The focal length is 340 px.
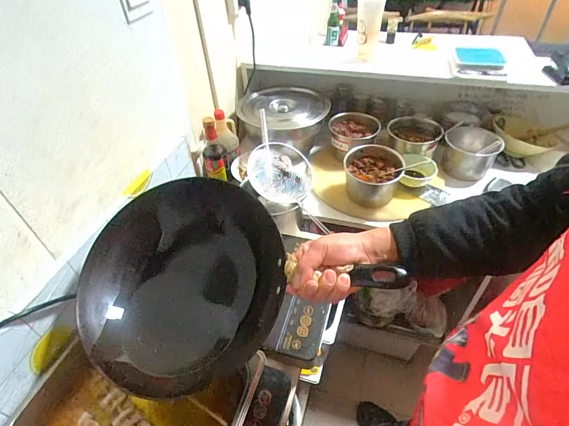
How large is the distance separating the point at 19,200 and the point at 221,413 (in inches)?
17.28

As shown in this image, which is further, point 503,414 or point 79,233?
point 79,233

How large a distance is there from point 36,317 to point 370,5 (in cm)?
101.1

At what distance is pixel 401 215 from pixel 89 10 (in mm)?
805

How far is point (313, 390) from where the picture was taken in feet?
4.03

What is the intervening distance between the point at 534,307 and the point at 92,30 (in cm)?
75.6

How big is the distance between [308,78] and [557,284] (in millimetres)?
999

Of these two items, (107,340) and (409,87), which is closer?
(107,340)

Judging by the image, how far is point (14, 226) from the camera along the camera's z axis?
509mm

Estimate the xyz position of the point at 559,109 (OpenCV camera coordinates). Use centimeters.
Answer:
(83.9, -31.6, 105.2)

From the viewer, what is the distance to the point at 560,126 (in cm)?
105.5

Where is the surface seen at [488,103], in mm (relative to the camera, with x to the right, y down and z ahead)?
(662, -354, 1116)

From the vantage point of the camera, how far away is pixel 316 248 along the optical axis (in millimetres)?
441

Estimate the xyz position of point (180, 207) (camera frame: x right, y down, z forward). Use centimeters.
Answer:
(-16.3, -0.8, 54.0)

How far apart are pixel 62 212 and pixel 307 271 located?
442 millimetres

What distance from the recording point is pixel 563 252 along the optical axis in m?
0.25

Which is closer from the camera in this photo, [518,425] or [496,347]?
[518,425]

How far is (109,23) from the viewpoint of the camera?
0.62 meters

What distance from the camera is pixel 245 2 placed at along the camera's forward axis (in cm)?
97.3

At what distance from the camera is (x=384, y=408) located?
1196 mm

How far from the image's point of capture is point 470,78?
3.080ft

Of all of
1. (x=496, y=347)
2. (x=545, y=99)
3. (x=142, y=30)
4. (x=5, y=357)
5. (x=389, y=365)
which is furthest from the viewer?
(x=389, y=365)

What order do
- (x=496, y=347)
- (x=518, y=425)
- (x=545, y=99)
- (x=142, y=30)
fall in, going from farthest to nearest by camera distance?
(x=545, y=99)
(x=142, y=30)
(x=496, y=347)
(x=518, y=425)
